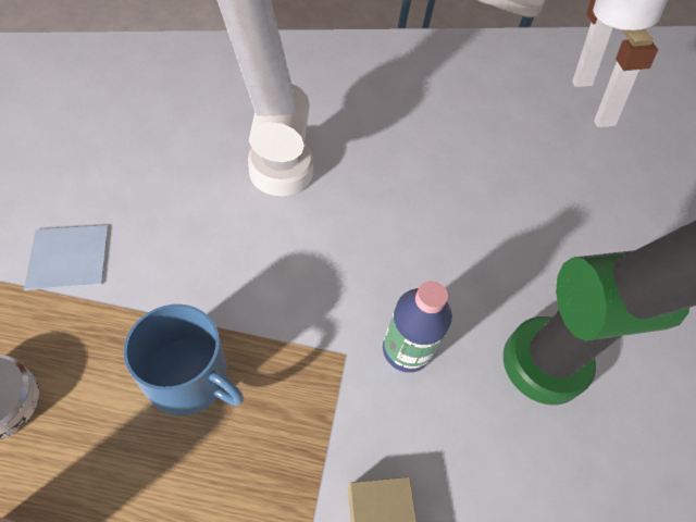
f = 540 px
distance camera to the tile located at (66, 258) (cm): 67
3D dist the bottle located at (418, 327) to the spot at pixel (555, 384) (cm): 19
the spot at pixel (372, 521) vs the mug located at (177, 359) nearer: spot at pixel (372, 521)
depth at the bottle located at (418, 327) (cm): 55
measured distance the tile located at (66, 258) to the mug located at (177, 359) (cm): 20
est. distance the spot at pixel (95, 261) to the spot at pixel (568, 372) (cm): 58
